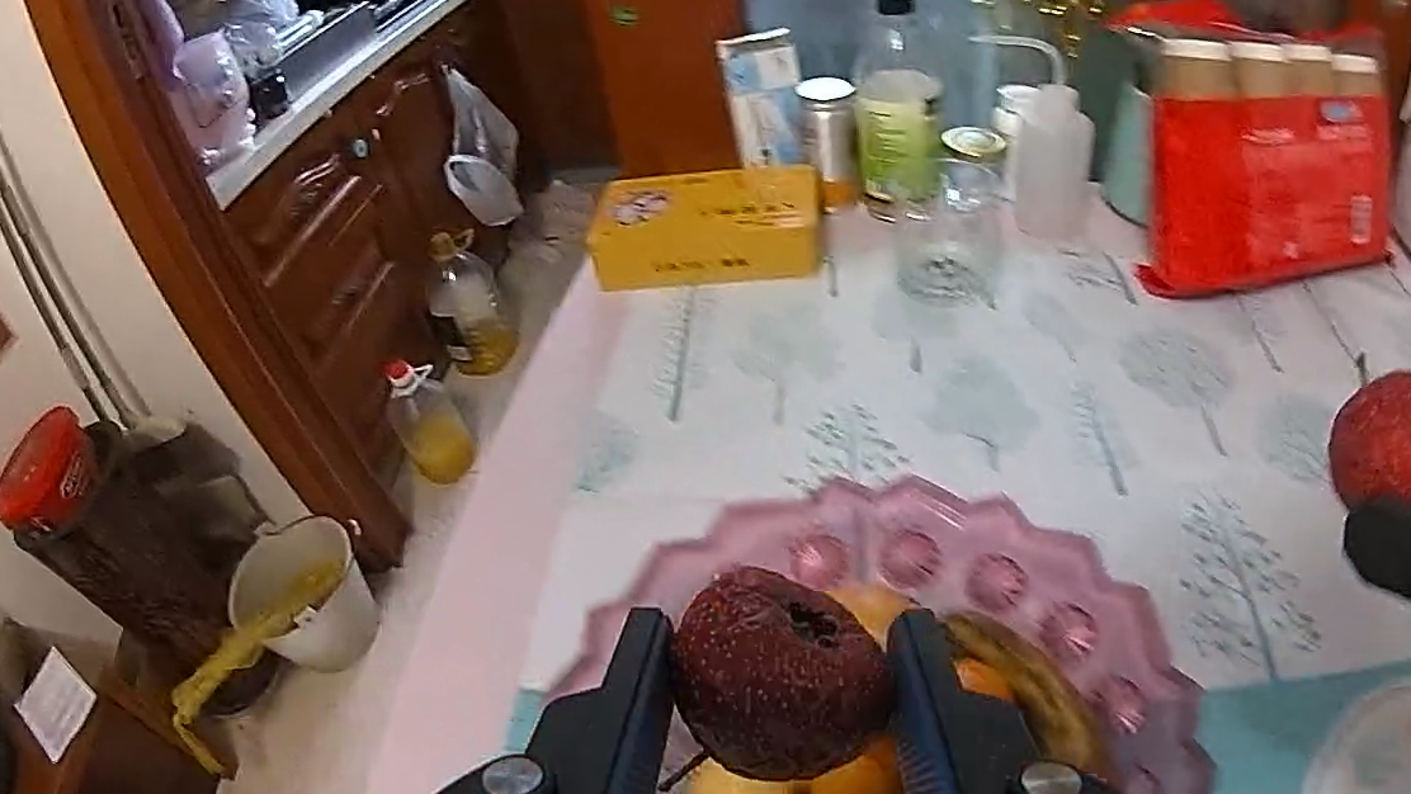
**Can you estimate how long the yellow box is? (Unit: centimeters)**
approx. 18.2cm

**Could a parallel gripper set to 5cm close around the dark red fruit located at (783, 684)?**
yes

